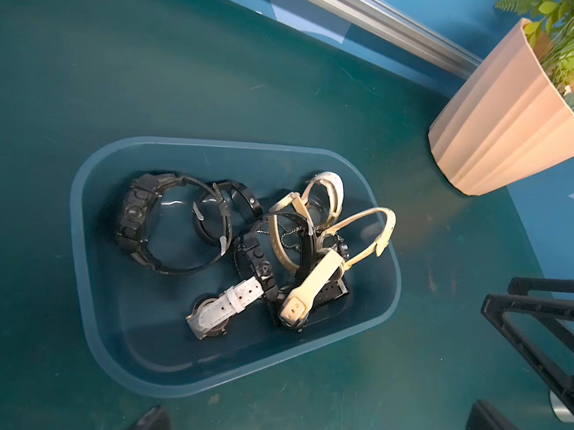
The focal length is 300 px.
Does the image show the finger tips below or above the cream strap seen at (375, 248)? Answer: The finger tips appear below the cream strap seen at (375, 248) in the image.
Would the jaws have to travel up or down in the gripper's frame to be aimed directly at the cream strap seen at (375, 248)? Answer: It's down.
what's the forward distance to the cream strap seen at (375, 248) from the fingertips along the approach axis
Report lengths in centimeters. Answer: Something like 17.9 cm.
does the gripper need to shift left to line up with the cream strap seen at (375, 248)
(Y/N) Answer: N
